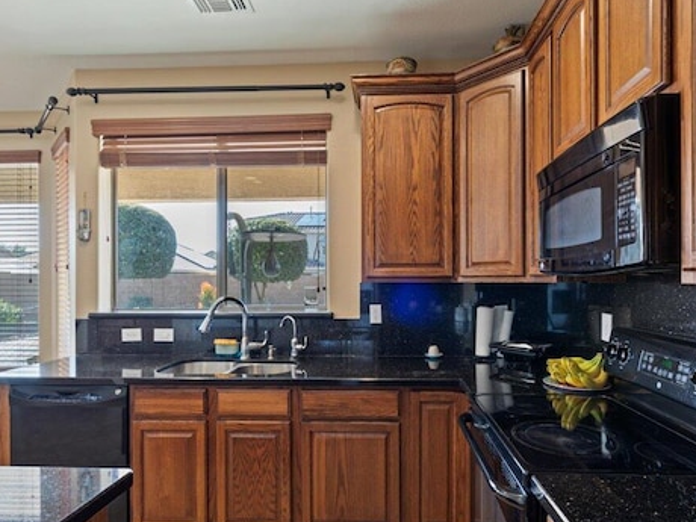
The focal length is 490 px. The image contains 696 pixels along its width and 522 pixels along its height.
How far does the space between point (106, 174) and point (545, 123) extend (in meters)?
2.51

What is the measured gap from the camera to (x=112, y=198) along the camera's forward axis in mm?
3081

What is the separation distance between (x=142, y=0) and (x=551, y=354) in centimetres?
260

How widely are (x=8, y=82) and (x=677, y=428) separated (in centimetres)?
403

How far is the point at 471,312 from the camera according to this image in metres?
2.71

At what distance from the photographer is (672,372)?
131 centimetres

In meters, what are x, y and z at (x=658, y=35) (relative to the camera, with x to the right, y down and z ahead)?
(0.70, -0.51, 1.08)

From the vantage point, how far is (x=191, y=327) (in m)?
2.89

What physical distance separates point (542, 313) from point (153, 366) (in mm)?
2061

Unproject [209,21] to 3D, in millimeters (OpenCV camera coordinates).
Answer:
(-685, -1190, 2534)

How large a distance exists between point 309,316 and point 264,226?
646 mm

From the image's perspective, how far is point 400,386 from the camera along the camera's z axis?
2.20m

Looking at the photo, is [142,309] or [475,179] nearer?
[475,179]

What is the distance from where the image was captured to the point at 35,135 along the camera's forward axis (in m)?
3.80

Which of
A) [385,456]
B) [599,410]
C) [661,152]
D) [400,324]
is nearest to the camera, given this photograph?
[661,152]

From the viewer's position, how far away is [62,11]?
97.2 inches

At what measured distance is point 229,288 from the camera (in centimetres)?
302

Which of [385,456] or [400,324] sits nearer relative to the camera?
[385,456]

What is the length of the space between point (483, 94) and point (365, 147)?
0.63 m

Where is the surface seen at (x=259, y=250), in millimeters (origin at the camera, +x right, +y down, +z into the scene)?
(-535, -60, 3027)

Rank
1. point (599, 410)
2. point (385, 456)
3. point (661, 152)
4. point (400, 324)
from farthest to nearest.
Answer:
point (400, 324)
point (385, 456)
point (599, 410)
point (661, 152)

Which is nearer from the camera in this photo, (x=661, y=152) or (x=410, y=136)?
(x=661, y=152)

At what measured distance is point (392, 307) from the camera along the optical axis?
110 inches
